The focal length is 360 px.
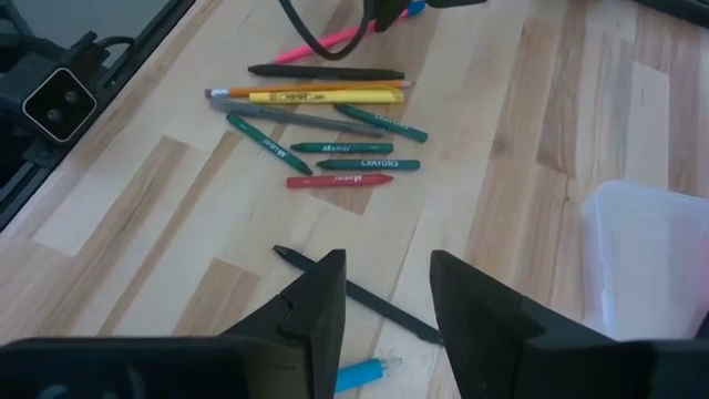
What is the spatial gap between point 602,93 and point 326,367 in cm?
43.1

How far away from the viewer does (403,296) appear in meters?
0.271

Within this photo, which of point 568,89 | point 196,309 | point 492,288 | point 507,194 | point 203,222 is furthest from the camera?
point 568,89

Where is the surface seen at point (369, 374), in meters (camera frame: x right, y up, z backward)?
(0.009, -0.115, -0.239)

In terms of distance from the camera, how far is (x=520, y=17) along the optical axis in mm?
406

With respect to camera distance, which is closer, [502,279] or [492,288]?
[492,288]

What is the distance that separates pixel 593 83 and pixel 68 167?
19.59 inches

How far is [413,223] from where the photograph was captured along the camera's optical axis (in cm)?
29.4

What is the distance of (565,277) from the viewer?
0.294 metres

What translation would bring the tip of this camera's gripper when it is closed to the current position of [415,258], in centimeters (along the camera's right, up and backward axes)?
(3.7, -2.6, -17.4)

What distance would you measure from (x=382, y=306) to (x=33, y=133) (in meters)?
0.278

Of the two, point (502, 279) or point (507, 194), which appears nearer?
point (502, 279)

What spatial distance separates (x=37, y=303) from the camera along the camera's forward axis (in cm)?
23.7

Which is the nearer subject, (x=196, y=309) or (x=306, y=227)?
(x=196, y=309)

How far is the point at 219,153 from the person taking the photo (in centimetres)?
29.4

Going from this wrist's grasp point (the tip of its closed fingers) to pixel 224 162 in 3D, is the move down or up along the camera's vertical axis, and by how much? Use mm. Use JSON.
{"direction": "up", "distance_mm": 51}

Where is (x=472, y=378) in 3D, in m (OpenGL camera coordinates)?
(0.025, -0.038, -0.077)

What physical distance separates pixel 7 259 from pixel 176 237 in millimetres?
109

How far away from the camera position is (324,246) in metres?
0.277

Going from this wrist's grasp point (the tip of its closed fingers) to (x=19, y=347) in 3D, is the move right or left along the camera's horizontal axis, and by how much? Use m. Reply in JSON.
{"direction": "left", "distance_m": 0.043}

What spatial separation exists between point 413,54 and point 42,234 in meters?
0.348

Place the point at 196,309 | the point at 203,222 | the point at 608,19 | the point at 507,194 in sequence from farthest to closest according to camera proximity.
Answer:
the point at 608,19 > the point at 507,194 > the point at 203,222 > the point at 196,309

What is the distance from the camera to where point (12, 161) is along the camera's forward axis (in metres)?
0.270

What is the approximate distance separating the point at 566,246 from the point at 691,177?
6.68 inches

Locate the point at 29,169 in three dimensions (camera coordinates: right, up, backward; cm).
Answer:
(-24.7, 2.5, -26.9)

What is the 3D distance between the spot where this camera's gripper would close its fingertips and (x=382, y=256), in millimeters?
173

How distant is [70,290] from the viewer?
0.242 metres
